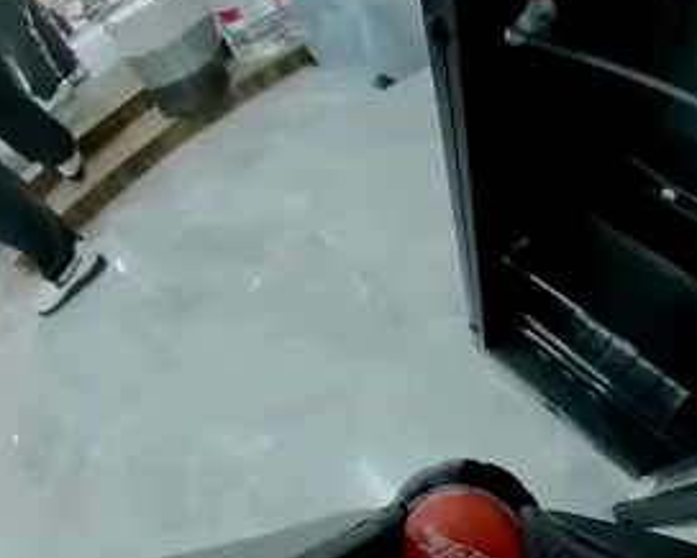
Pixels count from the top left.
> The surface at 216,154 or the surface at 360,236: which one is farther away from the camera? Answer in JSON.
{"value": "surface at 216,154"}
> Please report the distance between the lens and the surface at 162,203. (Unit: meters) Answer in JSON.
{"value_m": 1.40}
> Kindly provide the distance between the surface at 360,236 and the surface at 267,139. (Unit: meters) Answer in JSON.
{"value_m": 0.69}
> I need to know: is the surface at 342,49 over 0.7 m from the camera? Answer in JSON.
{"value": true}
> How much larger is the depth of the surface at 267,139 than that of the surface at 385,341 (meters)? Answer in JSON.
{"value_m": 0.67}
